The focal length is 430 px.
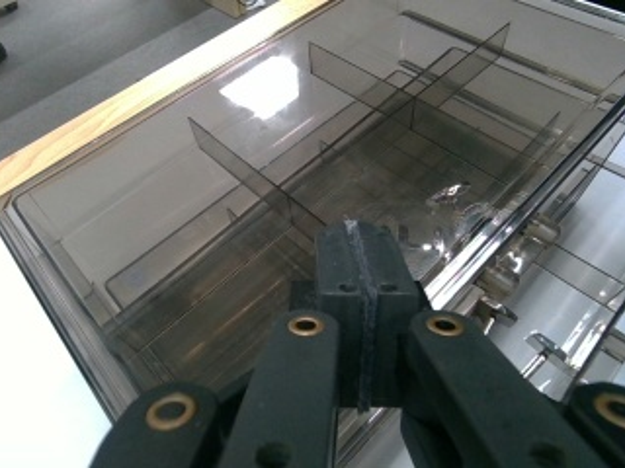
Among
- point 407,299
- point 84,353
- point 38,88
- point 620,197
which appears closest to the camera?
point 407,299

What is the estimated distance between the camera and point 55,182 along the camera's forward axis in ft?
0.506

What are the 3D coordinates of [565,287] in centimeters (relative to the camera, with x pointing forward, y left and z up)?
(22.1, -13.1, -2.8)

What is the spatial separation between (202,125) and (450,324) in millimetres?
153

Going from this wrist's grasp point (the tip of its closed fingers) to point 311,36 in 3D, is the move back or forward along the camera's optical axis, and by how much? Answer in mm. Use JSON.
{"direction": "forward", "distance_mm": 94}

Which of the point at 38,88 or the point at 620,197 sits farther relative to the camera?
the point at 38,88

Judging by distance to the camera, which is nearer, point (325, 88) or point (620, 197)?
point (325, 88)

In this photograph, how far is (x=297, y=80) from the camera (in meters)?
0.212

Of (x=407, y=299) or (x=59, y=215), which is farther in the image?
(x=59, y=215)

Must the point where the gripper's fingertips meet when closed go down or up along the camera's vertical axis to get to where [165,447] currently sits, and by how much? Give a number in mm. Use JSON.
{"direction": "down", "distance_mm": 18}

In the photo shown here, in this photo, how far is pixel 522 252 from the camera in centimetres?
13.6

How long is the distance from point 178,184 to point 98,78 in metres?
1.404

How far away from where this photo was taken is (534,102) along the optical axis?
21.0 centimetres

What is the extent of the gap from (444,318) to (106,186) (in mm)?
149

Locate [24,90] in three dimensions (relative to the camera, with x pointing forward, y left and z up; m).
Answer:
(1.350, 0.933, 0.465)

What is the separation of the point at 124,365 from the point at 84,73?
1.557 m

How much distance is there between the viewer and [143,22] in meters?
1.520

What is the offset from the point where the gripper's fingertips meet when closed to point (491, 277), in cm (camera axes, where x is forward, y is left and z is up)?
(1.5, -4.6, -0.6)

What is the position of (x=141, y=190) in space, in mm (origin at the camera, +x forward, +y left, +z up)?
(184, 75, 19)

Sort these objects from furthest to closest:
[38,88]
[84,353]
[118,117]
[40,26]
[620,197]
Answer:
[40,26] > [38,88] > [118,117] > [620,197] > [84,353]

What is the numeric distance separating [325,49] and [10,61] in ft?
5.589

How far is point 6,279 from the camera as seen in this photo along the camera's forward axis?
0.802ft

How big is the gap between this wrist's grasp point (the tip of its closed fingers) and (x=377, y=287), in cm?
3.3

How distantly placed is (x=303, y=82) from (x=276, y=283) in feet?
0.338

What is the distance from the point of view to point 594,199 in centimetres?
24.9

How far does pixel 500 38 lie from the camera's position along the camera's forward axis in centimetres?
20.9

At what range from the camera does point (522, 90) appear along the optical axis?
0.212m
